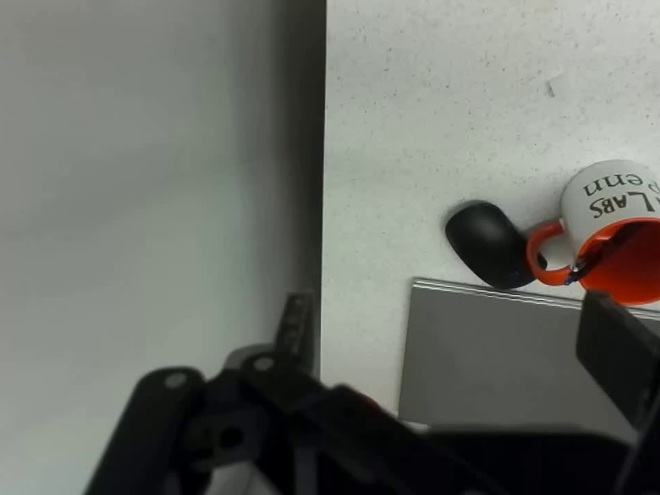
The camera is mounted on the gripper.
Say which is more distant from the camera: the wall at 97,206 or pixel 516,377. Pixel 516,377 is more distant.
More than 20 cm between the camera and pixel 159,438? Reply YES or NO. NO.
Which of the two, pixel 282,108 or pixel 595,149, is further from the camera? Farther: pixel 282,108
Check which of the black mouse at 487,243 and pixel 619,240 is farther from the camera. The black mouse at 487,243 sits farther back.
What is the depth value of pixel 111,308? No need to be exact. Maybe 42 cm.
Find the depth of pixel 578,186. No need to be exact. It's about 43 cm away.
